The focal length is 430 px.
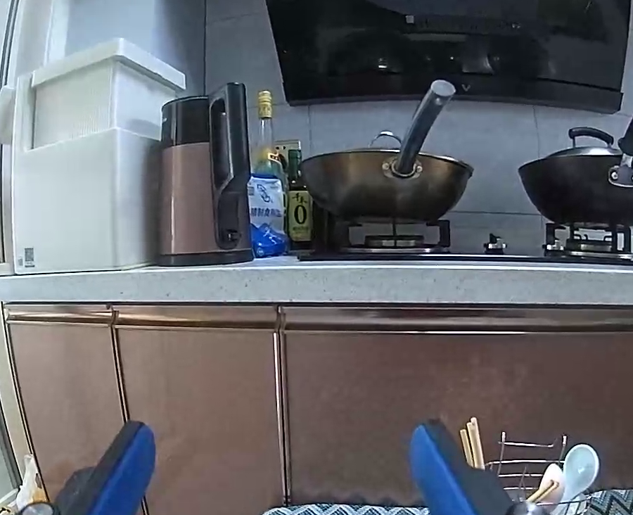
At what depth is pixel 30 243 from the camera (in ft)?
2.04

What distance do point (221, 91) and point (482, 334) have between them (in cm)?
48.6

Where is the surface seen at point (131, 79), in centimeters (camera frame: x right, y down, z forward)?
(-29.5, -30.3, 62.5)

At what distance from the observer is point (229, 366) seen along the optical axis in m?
0.57

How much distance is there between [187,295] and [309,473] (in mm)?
308

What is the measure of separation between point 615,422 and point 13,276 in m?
1.01

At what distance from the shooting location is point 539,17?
0.78m

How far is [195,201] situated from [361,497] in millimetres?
499

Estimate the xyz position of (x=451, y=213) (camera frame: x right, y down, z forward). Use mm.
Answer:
(346, -118, 1072)

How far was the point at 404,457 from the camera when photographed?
540mm

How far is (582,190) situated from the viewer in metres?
0.65

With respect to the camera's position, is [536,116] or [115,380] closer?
[115,380]

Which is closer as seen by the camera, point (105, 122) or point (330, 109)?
point (105, 122)

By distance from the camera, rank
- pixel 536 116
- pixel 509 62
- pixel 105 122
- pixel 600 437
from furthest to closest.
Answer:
1. pixel 536 116
2. pixel 509 62
3. pixel 105 122
4. pixel 600 437

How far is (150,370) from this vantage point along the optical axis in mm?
594

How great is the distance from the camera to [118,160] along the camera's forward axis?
58.6cm

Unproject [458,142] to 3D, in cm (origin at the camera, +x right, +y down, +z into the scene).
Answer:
(37.0, -30.4, 105.6)

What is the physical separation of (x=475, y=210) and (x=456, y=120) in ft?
0.78

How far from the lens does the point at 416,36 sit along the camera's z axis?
36.38 inches

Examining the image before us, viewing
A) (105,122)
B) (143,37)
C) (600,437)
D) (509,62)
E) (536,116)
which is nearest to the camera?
(600,437)

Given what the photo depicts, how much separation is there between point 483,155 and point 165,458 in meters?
1.00

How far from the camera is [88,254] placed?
59.8cm

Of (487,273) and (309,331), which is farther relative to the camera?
(309,331)
